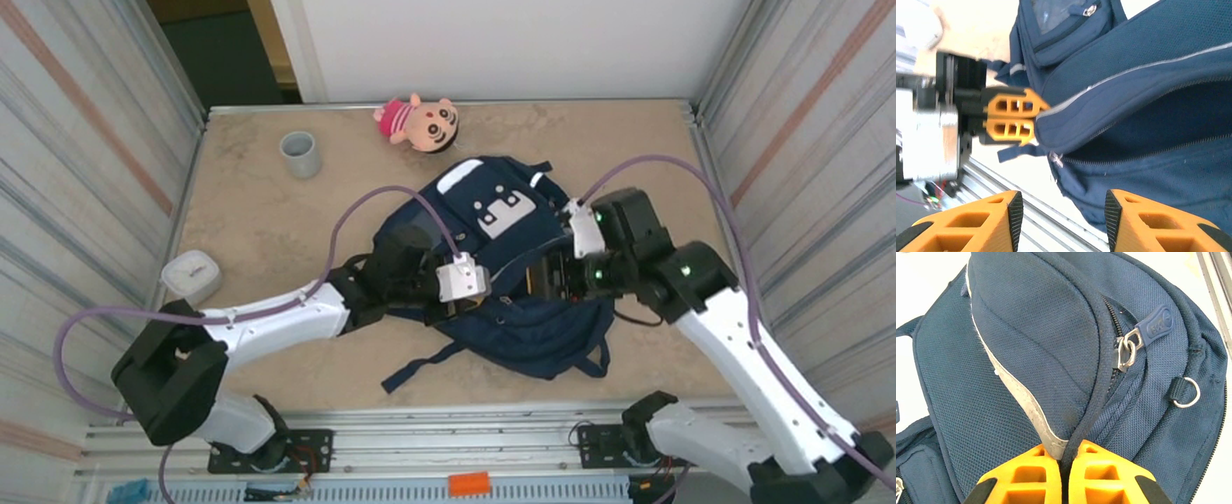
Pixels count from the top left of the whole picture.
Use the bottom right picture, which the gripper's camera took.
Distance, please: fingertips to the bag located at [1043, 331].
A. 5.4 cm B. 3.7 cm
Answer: A
